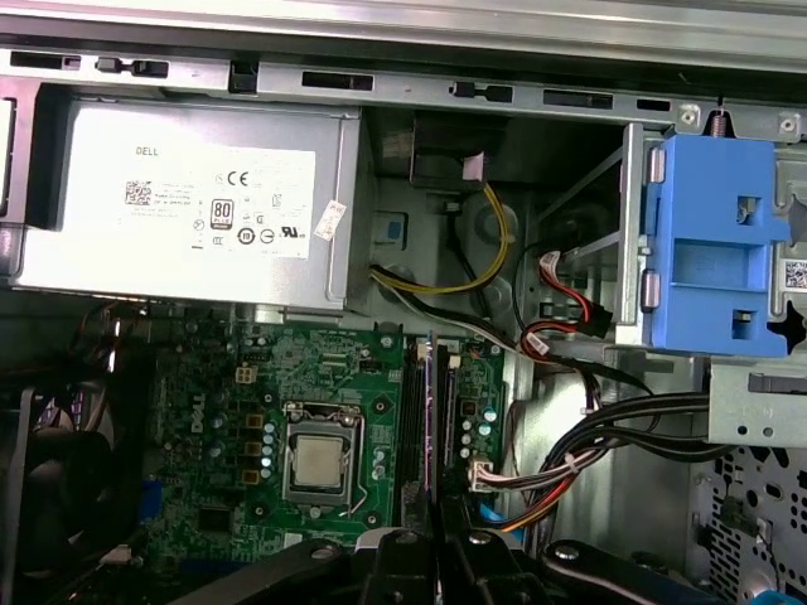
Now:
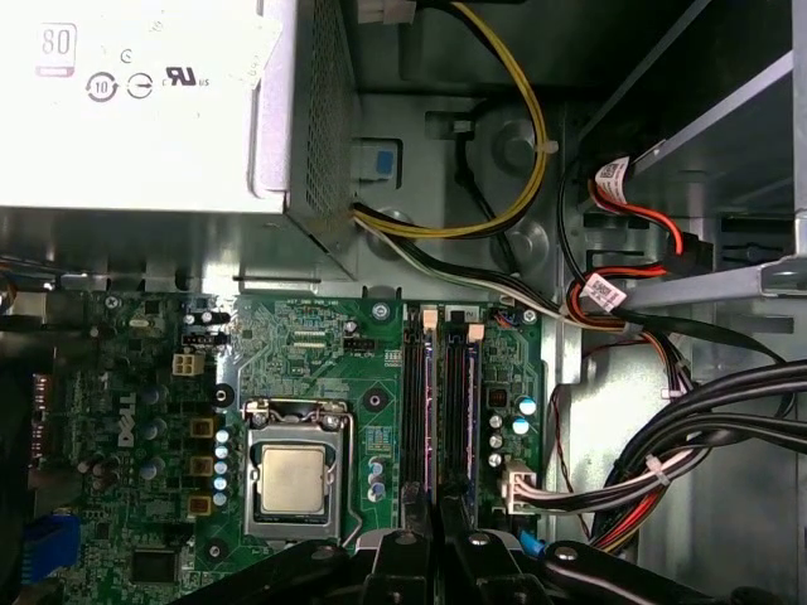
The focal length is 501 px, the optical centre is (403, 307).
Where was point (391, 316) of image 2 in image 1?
[394, 346]
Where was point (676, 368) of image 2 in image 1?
[593, 393]
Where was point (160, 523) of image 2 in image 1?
[220, 489]
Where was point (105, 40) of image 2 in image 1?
[249, 210]
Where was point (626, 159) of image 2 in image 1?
[558, 252]
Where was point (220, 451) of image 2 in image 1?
[266, 438]
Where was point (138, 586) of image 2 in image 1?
[202, 534]
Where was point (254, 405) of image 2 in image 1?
[292, 406]
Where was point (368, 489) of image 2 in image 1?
[373, 471]
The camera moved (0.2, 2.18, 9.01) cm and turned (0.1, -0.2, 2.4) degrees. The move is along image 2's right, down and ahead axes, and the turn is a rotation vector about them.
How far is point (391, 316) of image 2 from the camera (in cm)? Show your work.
In image 1: (394, 346)
Lens distortion: small
Without the rotation = (394, 346) rotated by (-0.1, 0.2, -2.4) degrees = (397, 347)
Shift in y = 347 − 316 = 31 px
Pixels from centre = 347 − 307 = 40 px
Depth = (focal length × move down − pixels from centre × move ahead) / shift = (501 × 2.18 − 40 × 9.01) / 31 = (1092.18 − 360.4) / 31 = 731.78 / 31 = 23.6 cm
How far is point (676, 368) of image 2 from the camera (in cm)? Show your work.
In image 1: (593, 393)
Lens distortion: small
Without the rotation = (593, 393) rotated by (-0.1, 0.2, -2.4) degrees = (599, 386)
Shift in x = 599 − 676 = -77 px
Pixels from centre = 599 − 403 = 196 px
Depth = (focal length × move right − pixels from centre × move ahead) / shift = (501 × 0.2 − 196 × 9.01) / (-77) = (100.2 − 1765.96) / (-77) = -1665.76 / (-77) = 21.6 cm
